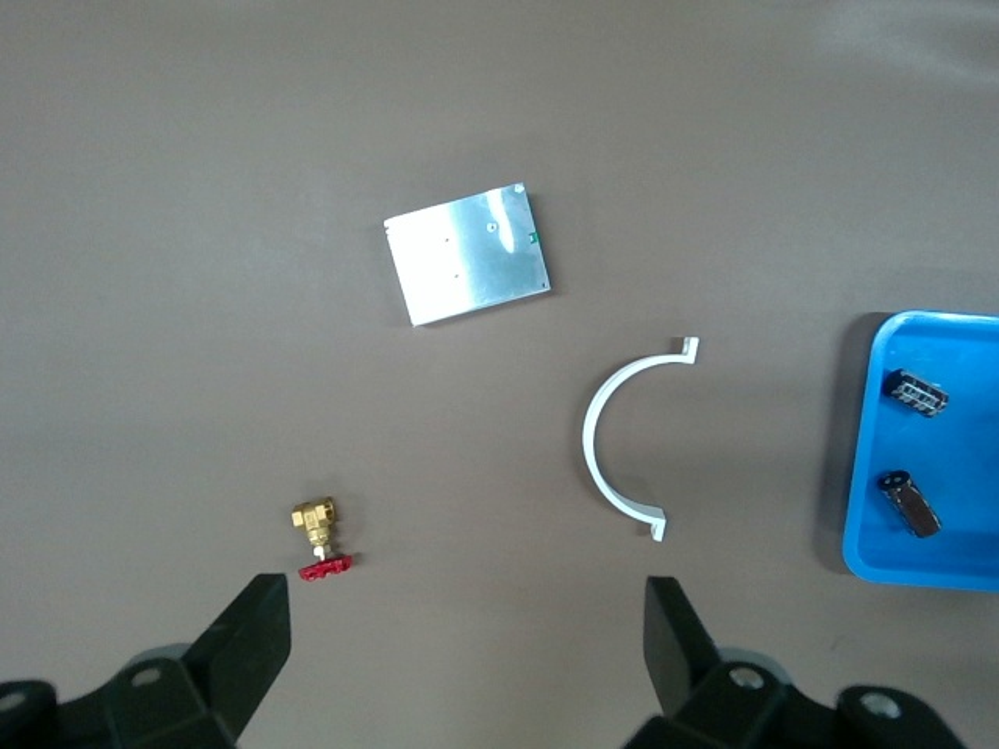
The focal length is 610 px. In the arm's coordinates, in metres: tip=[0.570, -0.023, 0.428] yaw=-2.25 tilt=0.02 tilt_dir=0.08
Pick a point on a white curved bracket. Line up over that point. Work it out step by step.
White curved bracket: pixel (643, 514)
Where the gripper would land: (499, 410)
Error right in the picture ≈ 0.137 m
Error up in the picture ≈ -0.100 m
Picture right, in the arm's axes = (cos(yaw), sin(yaw)) = (cos(-2.25), sin(-2.25)) = (-0.628, -0.778)
Picture up, in the arm's axes = (-sin(yaw), cos(yaw)) = (0.778, -0.628)
Move = error right × picture right + error up × picture up = 0.137 × (-0.628, -0.778) + (-0.100) × (0.778, -0.628) = (-0.164, -0.044) m
New position = tip + move = (0.570, -0.023) + (-0.164, -0.044) = (0.406, -0.067) m
Distance to move = √((-0.164)² + (-0.044)²) = 0.170 m
Lined up already (within 0.02 m)? 0.170 ≥ 0.02, so no
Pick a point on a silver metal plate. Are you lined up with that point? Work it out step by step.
Silver metal plate: pixel (465, 253)
Where the gripper would land: (499, 410)
Error right in the picture ≈ -0.027 m
Error up in the picture ≈ 0.148 m
Picture right, in the arm's axes = (cos(yaw), sin(yaw)) = (cos(-2.25), sin(-2.25)) = (-0.628, -0.778)
Picture up, in the arm's axes = (-sin(yaw), cos(yaw)) = (0.778, -0.628)
Move = error right × picture right + error up × picture up = -0.027 × (-0.628, -0.778) + 0.148 × (0.778, -0.628) = (0.132, -0.072) m
New position = tip + move = (0.570, -0.023) + (0.132, -0.072) = (0.702, -0.095) m
Distance to move = √(0.132² + (-0.072)²) = 0.150 m
Lined up (within 0.02 m)? 0.150 ≥ 0.02, so no
